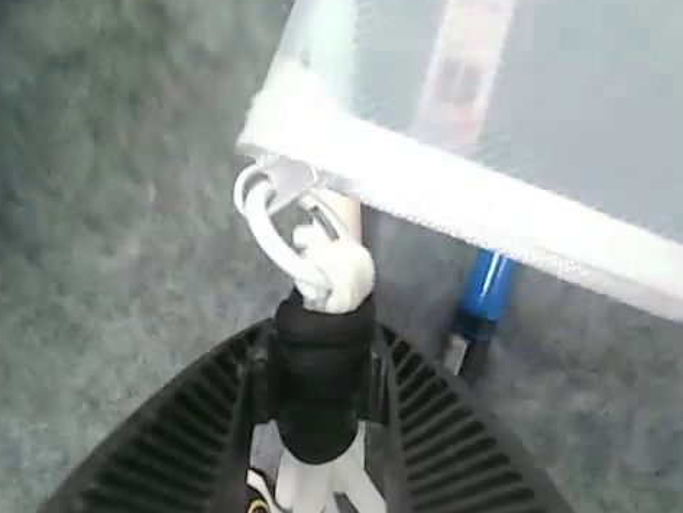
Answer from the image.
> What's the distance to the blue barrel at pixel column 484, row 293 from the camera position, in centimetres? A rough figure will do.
16 cm
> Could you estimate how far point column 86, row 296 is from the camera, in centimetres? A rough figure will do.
17 cm
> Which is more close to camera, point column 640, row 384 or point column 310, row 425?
point column 310, row 425
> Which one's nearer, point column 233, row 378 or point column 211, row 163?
point column 233, row 378
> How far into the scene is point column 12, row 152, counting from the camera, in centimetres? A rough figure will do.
16 cm
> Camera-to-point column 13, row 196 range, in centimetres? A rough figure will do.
16 cm
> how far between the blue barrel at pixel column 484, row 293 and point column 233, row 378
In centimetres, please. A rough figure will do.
7 cm
